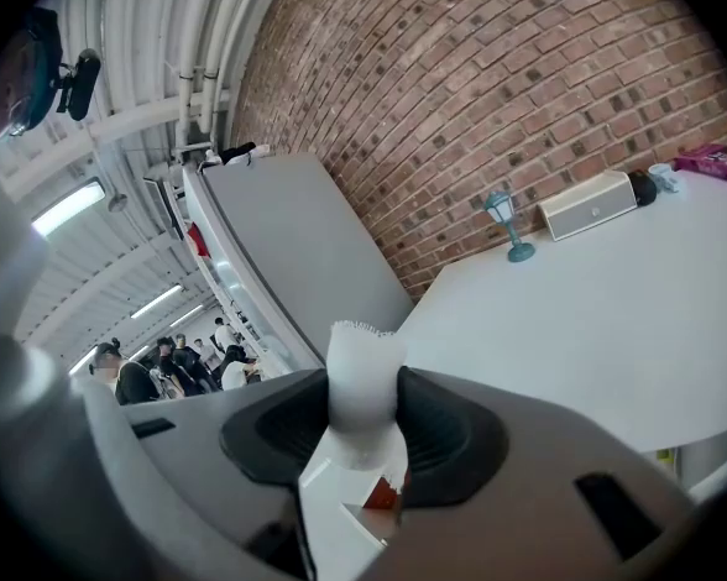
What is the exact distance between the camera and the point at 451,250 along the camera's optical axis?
676 millimetres

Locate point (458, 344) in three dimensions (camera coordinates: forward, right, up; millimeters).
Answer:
(328, 178, -103)

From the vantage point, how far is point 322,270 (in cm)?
61.2

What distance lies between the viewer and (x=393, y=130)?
0.537 metres

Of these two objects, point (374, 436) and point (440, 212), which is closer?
point (374, 436)

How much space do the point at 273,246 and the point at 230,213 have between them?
169 millimetres

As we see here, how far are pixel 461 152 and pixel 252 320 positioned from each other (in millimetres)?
970

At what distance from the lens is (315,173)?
2.279 ft

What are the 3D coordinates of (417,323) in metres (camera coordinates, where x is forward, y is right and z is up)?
(0.488, 0.144, -0.089)

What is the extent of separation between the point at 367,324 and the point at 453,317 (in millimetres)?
330

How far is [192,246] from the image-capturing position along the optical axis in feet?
2.467

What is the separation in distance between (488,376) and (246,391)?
0.955 ft

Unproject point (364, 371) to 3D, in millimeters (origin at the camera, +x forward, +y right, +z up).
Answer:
(99, 0, -45)

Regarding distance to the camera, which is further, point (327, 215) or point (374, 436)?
point (327, 215)

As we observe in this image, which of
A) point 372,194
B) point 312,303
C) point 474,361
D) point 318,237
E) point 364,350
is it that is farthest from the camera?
point 372,194

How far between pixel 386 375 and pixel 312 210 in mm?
672

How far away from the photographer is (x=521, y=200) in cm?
43.5

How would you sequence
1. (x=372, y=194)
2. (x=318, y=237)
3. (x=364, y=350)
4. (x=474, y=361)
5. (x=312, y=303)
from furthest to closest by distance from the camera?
(x=372, y=194) > (x=318, y=237) > (x=312, y=303) > (x=474, y=361) > (x=364, y=350)

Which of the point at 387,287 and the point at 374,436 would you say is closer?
the point at 374,436

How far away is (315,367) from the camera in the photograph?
0.510 metres

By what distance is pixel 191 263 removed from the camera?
3.100 metres

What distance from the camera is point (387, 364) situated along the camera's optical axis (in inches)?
4.02

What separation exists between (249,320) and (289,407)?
88.4 centimetres
